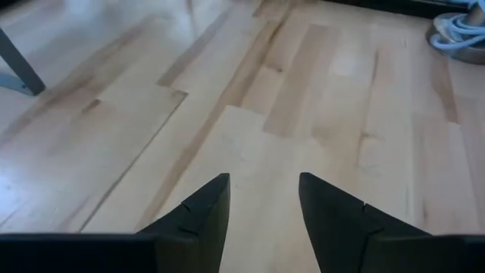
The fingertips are 78 mm off the floor.
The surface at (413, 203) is 0 mm above the floor.
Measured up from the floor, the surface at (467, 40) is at 23 mm.
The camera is 177 mm above the floor.
